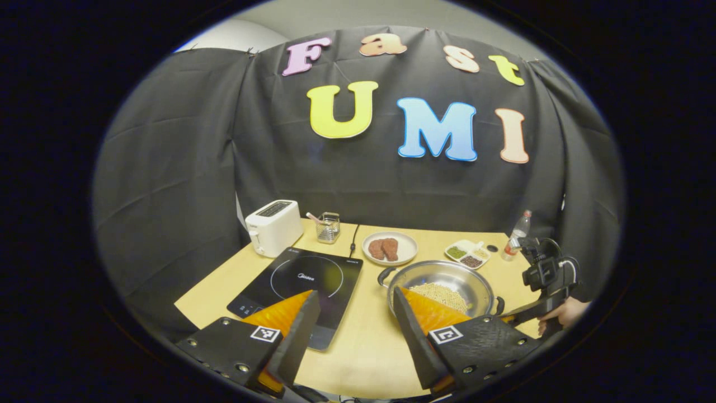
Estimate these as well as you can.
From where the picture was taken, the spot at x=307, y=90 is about 70 centimeters away.
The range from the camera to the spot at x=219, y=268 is 49 centimeters.
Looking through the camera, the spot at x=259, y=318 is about 9 centimeters away.
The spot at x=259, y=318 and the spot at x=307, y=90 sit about 99 centimeters from each other.
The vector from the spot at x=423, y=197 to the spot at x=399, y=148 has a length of 28 centimeters.
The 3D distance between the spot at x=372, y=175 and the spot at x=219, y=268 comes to 80 centimeters.
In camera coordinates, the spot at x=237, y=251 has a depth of 93 centimeters.
